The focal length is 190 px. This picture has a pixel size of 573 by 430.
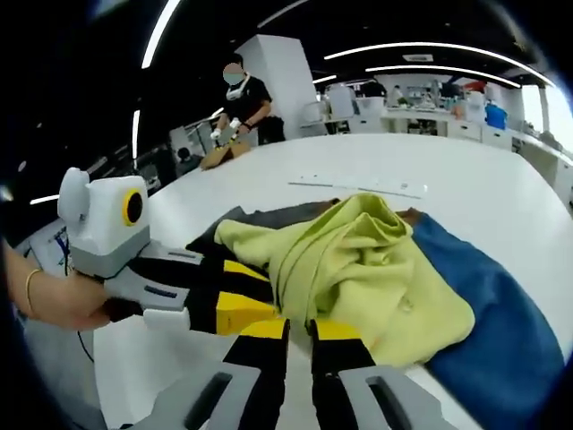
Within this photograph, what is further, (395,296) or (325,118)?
(325,118)

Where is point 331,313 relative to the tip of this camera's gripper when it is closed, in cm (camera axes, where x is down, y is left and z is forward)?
(0.0, -1.3, -1.0)

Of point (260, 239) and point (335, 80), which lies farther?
point (335, 80)

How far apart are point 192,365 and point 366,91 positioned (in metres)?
4.574

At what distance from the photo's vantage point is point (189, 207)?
1.734 ft

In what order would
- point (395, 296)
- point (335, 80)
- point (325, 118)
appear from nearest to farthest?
point (395, 296) < point (325, 118) < point (335, 80)

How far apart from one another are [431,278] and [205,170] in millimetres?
1319

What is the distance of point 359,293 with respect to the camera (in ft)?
0.385

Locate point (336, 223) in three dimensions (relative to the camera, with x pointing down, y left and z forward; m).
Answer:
(-0.006, -0.033, 0.152)

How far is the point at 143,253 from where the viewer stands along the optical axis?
12.5 centimetres

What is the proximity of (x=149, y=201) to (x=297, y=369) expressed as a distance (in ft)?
4.650

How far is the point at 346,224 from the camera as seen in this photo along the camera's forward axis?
0.492 ft

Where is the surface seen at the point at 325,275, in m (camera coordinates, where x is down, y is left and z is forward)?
(0.030, -0.020, 0.124)

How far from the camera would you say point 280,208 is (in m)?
0.333

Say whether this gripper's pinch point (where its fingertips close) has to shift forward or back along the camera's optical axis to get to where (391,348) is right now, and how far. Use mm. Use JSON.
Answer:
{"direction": "back", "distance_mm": 24}

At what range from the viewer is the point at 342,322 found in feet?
0.358

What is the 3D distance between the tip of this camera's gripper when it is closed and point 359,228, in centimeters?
7.2

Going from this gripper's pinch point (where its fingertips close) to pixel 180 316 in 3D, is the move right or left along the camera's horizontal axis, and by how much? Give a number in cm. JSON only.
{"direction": "left", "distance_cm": 8.2}

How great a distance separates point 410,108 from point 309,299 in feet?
17.384

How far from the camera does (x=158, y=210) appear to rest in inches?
26.29

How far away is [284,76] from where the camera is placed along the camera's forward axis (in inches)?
84.33

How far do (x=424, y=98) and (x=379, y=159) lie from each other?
597.6 centimetres

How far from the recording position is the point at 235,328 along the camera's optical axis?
11.2 centimetres

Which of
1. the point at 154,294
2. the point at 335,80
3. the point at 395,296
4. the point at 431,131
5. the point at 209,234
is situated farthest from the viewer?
the point at 335,80

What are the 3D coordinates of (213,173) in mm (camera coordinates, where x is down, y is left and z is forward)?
(-306, 438, 917)

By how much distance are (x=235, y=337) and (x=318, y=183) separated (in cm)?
33.0
